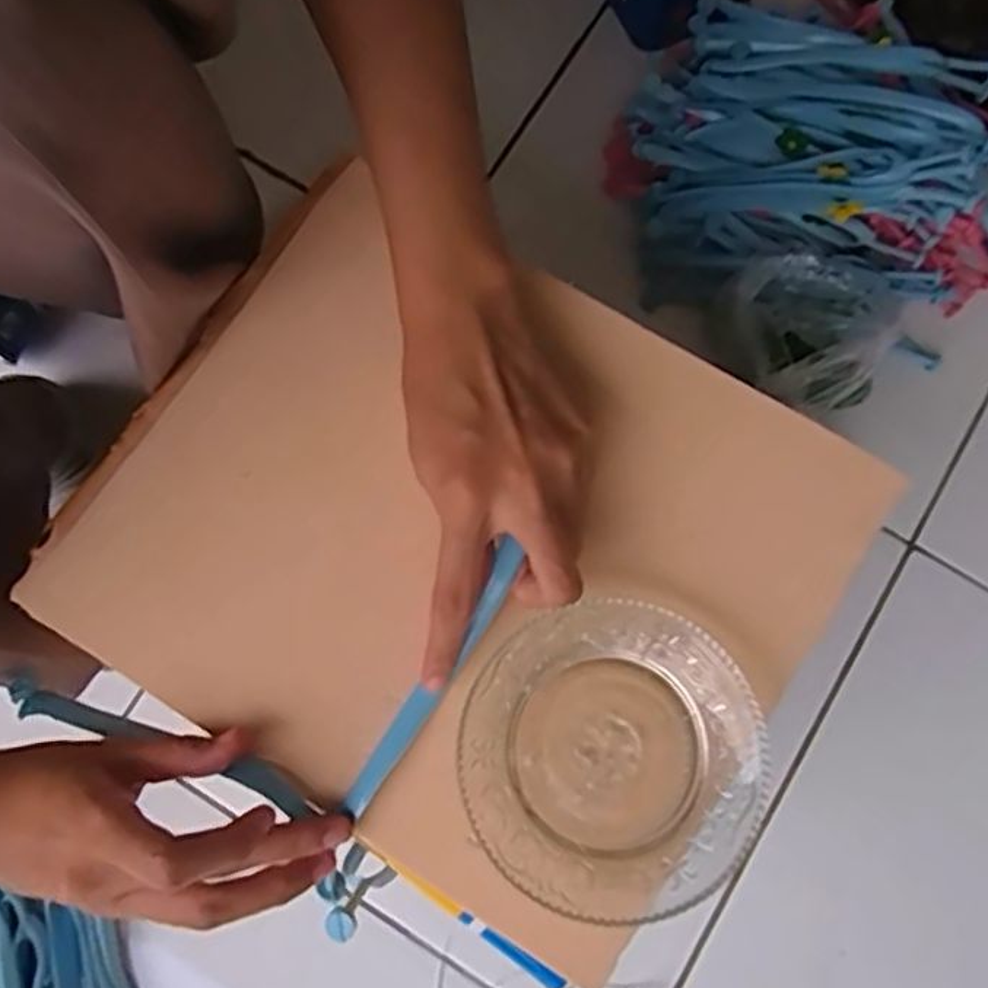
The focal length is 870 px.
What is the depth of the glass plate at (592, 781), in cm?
33.7
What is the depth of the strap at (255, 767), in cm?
36.0
